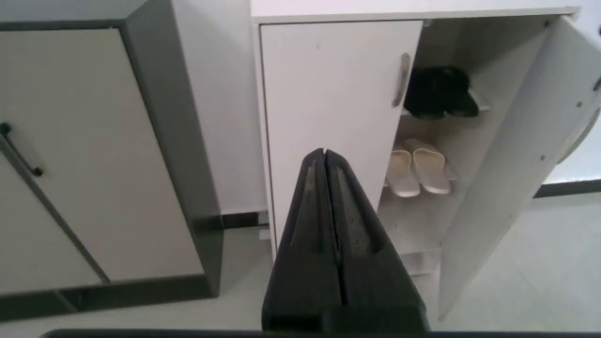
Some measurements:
- Give me the depth of pixel (461, 66). Use cm. Tell me briefly.
- Roughly 72.7 cm.
- Pixel (300, 99) vs pixel (577, 291), which is nearer the lens? Answer in a sentence.
- That would be pixel (300, 99).
- I'm trying to tell which is farther from the camera, pixel (238, 239) or pixel (58, 203). Tell me briefly.
- Pixel (238, 239), by depth.
